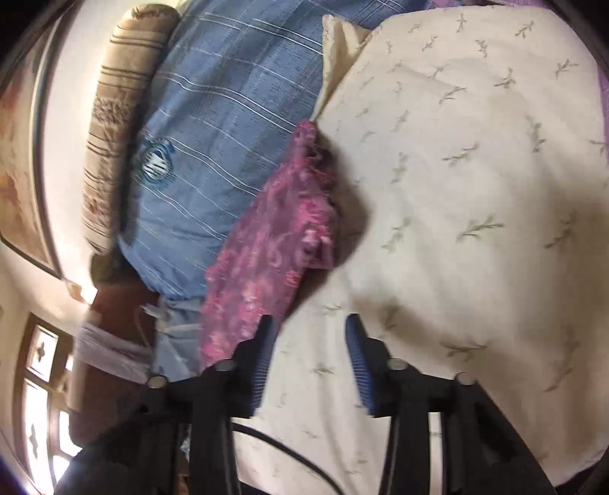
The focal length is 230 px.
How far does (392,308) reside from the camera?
12.4 centimetres

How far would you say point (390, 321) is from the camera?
12.2 cm

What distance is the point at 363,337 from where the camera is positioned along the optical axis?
0.097 metres

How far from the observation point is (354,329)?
0.103 m

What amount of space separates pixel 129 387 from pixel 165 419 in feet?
3.087

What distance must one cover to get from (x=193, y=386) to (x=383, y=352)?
73 mm

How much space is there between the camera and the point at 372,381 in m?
0.071

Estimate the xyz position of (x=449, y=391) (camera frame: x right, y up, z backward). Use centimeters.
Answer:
(5.0, -4.7, -6.0)

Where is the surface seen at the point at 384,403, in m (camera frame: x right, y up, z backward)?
(0.026, -0.047, -0.063)

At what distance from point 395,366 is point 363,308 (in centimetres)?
7.0

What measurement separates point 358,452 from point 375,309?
0.096 meters

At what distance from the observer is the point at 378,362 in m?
0.080

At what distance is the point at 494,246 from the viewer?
7.8 cm

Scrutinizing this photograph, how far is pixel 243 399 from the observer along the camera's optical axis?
63 millimetres
